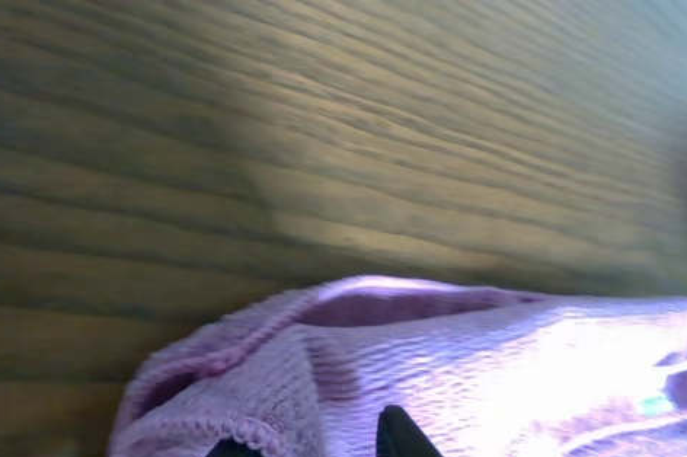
[INFO] the cloth at (549, 386) left-right offset: 0.09 meters to the right
[INFO] the cloth at (549, 386) distance along gripper axis: 0.07 meters
